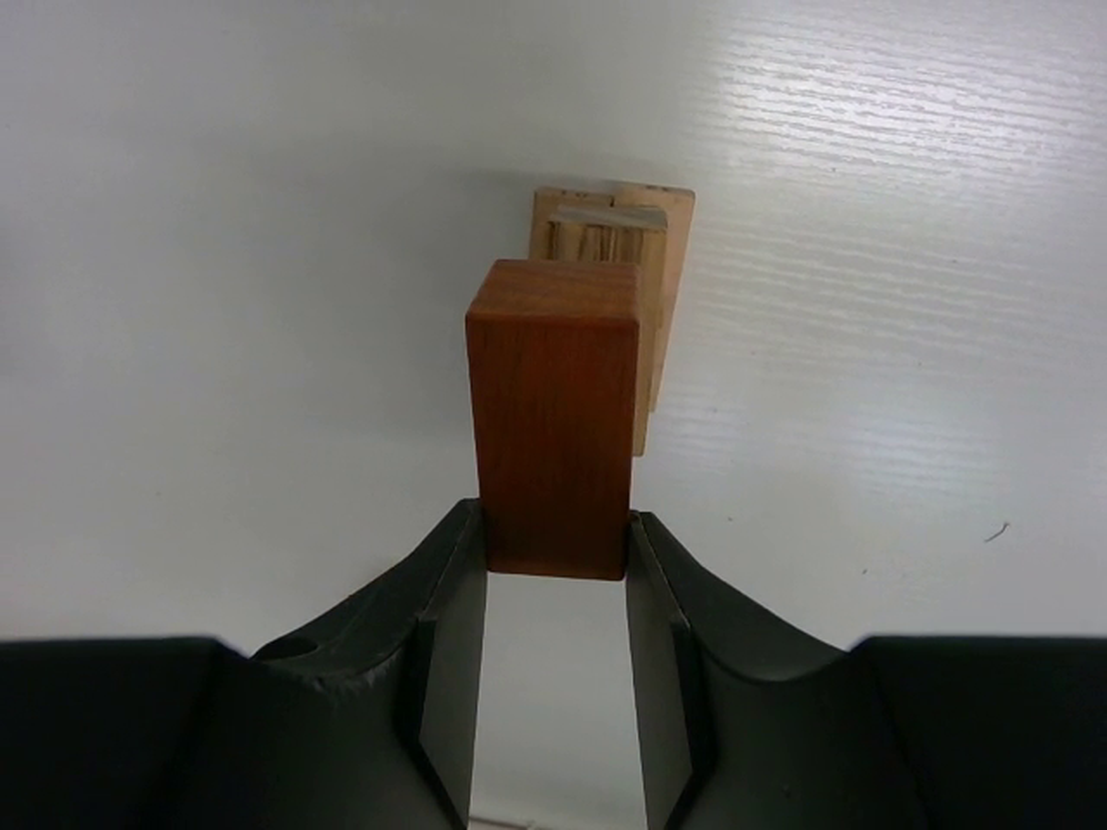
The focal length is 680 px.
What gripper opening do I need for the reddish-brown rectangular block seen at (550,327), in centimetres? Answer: 2.9 centimetres.
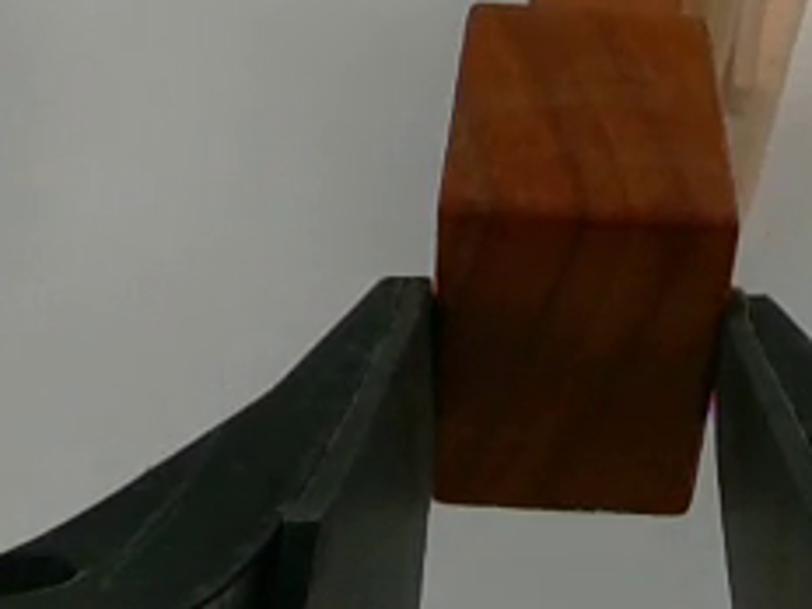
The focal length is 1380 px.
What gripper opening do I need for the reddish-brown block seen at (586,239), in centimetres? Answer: 2.9 centimetres.
